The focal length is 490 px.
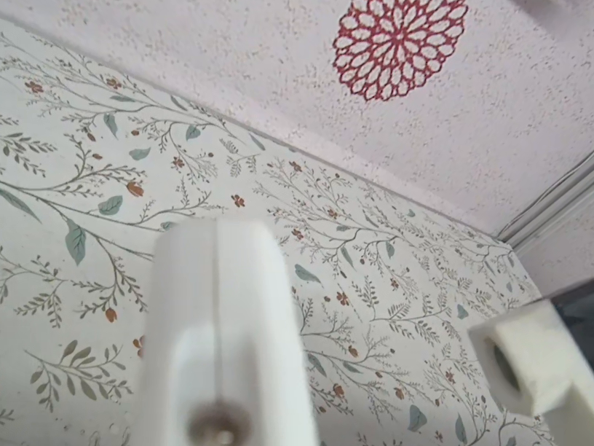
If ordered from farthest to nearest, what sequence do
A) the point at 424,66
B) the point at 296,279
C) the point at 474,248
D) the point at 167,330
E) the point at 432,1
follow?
1. the point at 474,248
2. the point at 424,66
3. the point at 432,1
4. the point at 296,279
5. the point at 167,330

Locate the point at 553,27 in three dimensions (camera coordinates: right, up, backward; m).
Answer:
(0.333, 0.238, -0.709)

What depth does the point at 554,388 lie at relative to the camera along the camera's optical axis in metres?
0.161

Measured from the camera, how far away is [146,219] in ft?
1.327

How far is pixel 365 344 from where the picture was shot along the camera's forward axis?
18.80 inches

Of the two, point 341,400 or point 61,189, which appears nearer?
point 61,189

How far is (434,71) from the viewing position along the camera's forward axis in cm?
70.6

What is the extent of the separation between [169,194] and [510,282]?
597mm

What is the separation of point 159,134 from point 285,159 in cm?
18.2

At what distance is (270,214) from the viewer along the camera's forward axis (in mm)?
522

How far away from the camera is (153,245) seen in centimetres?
38.8

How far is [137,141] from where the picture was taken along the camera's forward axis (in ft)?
1.534

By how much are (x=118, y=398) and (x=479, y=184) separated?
0.741 metres

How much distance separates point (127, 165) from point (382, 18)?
0.375m

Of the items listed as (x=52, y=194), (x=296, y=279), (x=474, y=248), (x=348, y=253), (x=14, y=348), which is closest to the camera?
(x=14, y=348)

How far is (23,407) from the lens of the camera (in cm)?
25.1

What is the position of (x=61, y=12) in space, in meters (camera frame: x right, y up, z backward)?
(-0.257, 0.211, -0.522)

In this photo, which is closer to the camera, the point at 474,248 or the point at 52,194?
the point at 52,194

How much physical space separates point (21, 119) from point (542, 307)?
0.398 meters

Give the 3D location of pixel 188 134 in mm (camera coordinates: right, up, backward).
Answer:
(-122, 88, -529)

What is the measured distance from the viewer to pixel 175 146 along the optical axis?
1.644 feet

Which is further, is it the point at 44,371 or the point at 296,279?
the point at 296,279

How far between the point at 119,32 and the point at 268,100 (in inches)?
8.00
